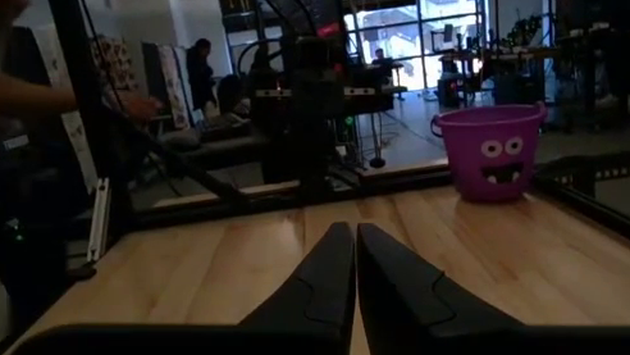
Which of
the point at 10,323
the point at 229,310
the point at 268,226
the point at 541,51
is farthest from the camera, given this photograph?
the point at 541,51

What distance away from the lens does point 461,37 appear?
5392 mm

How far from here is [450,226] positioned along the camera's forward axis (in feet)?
1.961

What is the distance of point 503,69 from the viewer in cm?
507.7

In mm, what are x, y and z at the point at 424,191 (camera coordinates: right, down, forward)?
(197, 25, 753)

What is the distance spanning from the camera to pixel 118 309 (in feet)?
1.663

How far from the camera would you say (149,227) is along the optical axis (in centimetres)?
77.0

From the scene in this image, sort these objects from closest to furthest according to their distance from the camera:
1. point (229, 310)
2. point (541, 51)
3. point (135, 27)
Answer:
point (229, 310) → point (541, 51) → point (135, 27)

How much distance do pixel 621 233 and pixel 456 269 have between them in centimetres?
21.4

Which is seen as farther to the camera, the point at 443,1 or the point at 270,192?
the point at 443,1

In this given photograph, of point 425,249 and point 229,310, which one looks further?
point 425,249

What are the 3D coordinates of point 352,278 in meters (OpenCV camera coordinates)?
(0.007, 0.019, 0.079)

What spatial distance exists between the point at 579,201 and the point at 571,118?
178.39 inches

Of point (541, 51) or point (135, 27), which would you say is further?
point (135, 27)

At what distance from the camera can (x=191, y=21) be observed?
5392 millimetres

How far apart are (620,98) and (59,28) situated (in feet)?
16.861

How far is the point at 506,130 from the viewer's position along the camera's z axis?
591mm

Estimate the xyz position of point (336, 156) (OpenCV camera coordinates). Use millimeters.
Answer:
(41, -39, 804)

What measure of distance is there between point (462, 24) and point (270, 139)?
16.825 ft

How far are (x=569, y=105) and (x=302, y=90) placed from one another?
490.0 cm

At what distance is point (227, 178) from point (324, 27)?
1.701 ft

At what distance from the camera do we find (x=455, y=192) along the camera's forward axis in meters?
0.722

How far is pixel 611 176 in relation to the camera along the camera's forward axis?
2919 mm
